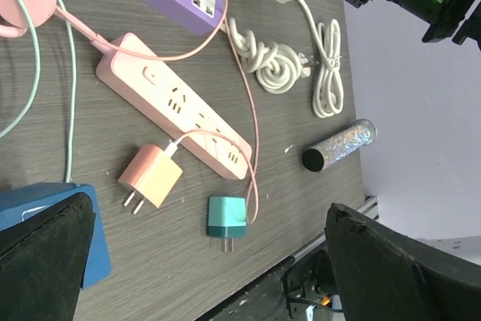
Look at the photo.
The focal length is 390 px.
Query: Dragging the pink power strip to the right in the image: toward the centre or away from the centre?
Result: Toward the centre.
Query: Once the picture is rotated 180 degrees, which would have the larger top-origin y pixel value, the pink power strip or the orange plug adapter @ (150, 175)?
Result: The pink power strip.
